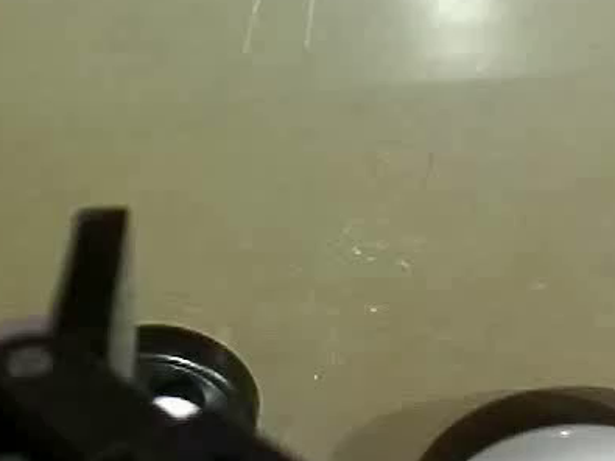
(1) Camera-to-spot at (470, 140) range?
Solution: approximately 498 mm
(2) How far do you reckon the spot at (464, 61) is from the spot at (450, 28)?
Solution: approximately 16 mm
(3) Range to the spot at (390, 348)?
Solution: approximately 568 mm
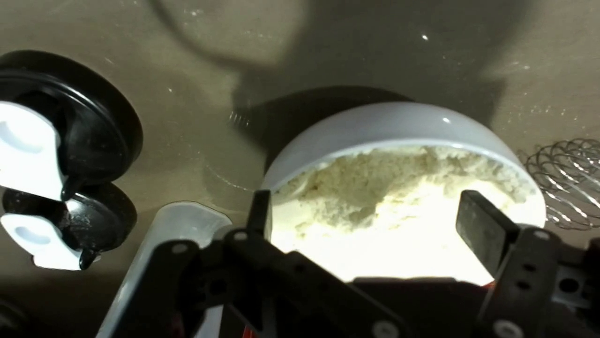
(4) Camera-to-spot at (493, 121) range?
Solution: approximately 220 mm
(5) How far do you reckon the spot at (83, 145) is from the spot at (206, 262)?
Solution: approximately 152 mm
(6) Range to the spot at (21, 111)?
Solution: approximately 172 mm
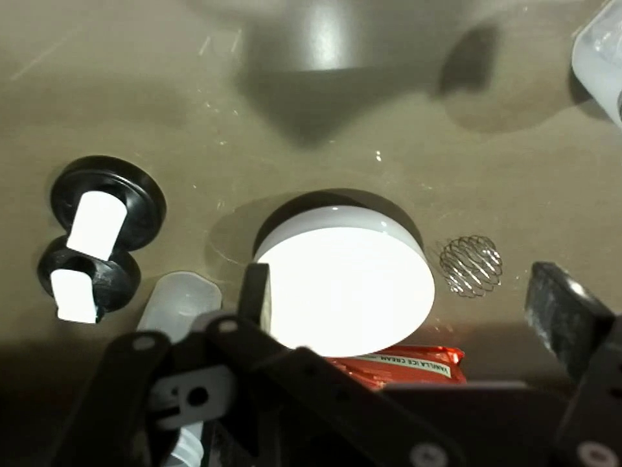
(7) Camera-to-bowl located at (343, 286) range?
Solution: approximately 405 mm
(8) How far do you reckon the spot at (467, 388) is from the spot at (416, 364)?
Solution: approximately 459 mm
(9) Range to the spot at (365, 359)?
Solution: approximately 531 mm
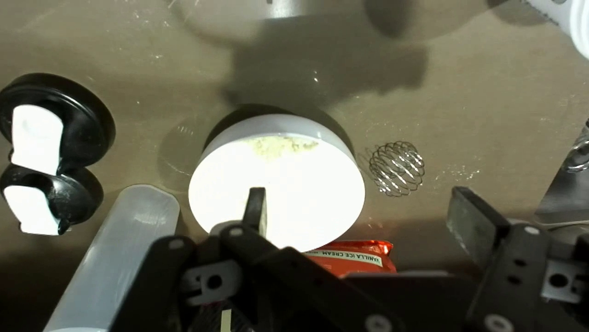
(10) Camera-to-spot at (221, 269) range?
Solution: approximately 112 mm
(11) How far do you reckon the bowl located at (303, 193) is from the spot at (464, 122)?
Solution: approximately 187 mm
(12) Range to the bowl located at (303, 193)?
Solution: approximately 313 mm
